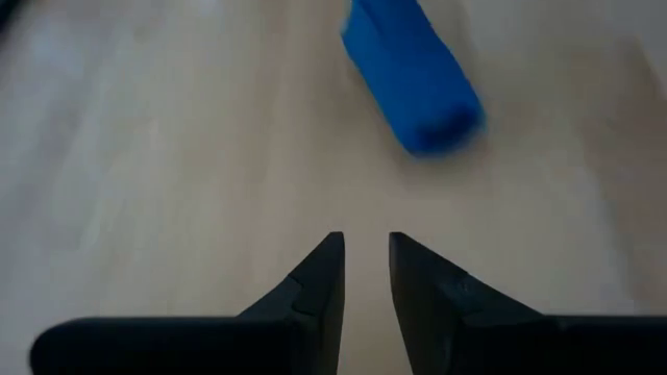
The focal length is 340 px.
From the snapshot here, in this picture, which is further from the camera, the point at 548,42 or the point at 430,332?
the point at 548,42

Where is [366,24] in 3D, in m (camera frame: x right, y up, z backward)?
(0.018, 0.096, -0.194)

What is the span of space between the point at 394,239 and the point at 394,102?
0.324 feet

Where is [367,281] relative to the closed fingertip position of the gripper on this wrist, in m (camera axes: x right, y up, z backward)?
(0.005, -0.026, -0.056)

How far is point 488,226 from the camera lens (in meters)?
0.164

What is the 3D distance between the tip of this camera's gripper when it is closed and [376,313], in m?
0.063

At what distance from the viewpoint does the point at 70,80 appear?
0.986 feet

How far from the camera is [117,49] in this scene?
0.999ft

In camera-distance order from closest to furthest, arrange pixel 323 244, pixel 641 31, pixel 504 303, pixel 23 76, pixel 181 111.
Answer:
pixel 504 303 → pixel 323 244 → pixel 641 31 → pixel 181 111 → pixel 23 76

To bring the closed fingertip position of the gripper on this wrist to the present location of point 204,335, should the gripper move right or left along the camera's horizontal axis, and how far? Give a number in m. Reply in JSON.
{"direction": "left", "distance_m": 0.024}

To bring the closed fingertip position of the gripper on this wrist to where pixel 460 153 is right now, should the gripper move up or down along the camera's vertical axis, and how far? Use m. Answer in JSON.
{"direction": "up", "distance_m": 0.039}

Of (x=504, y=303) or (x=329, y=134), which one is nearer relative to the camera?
(x=504, y=303)

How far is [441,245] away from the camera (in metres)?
0.165

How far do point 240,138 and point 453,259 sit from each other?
0.152 m

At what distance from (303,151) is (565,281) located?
15.0 cm

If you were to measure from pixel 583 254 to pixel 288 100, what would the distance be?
187 mm

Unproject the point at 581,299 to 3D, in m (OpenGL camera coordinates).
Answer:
(0.105, -0.046, -0.142)

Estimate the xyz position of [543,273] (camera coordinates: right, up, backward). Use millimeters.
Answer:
(93, -37, -150)

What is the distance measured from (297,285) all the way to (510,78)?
188 millimetres

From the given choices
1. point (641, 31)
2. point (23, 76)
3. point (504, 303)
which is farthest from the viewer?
point (23, 76)

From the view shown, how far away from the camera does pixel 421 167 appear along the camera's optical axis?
18.6 cm

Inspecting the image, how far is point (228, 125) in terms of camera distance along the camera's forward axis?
0.232 metres

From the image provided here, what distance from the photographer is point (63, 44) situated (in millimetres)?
331

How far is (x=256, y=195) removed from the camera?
0.664 ft

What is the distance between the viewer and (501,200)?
168 millimetres

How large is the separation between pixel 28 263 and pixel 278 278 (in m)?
0.179

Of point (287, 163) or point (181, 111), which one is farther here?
point (181, 111)
